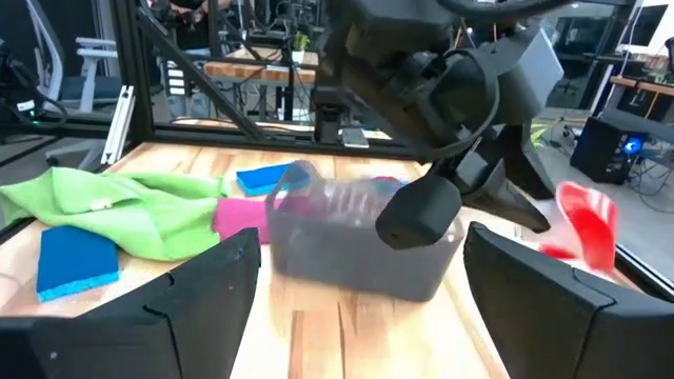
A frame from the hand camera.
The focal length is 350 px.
how far left or right do the fingers have to go to be in line with the green cloth @ (149, 210)
A. 24.3 cm left
B. 24.3 cm right
A.
If the gripper moves 61 cm in the direction it points, is it still short of the green cloth @ (149, 210), or not?
A. No
B. Yes
A.
